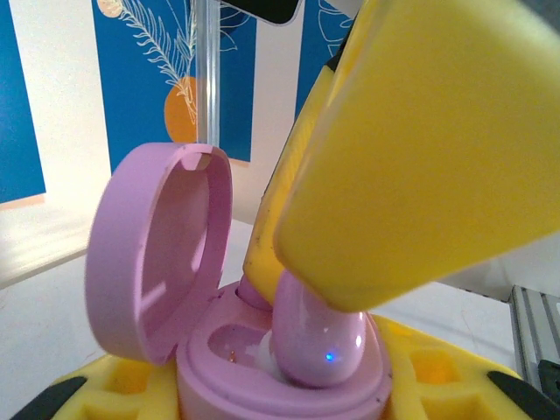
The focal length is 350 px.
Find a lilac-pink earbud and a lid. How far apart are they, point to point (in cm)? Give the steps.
Lilac-pink earbud: at (318, 343), depth ≈ 5.3 cm
Lid: at (133, 283), depth ≈ 5.3 cm
Gap across the image ≈ 3.0 cm
Depth gap = 5.3 - 5.3 = 0.0 cm
Distance = √(gap across the image² + depth gap²) = √(3.0² + 0.0²) = 3.0 cm
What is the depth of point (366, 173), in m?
0.039
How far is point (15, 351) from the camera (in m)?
0.418
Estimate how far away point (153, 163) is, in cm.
6.0
